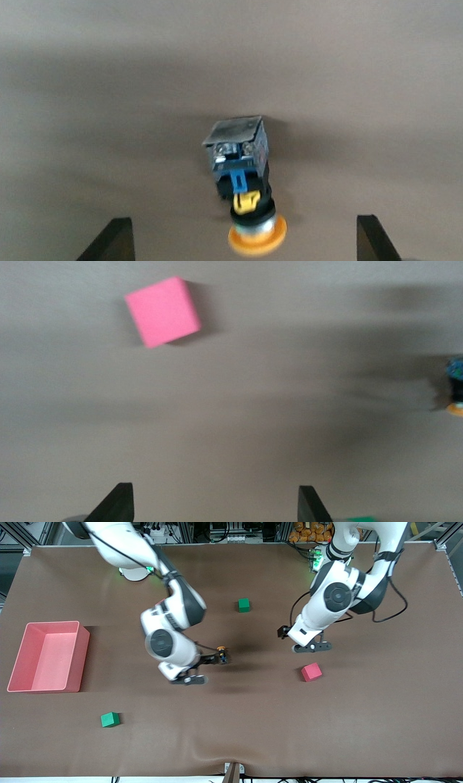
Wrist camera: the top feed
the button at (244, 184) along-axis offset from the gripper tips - 5.3 cm
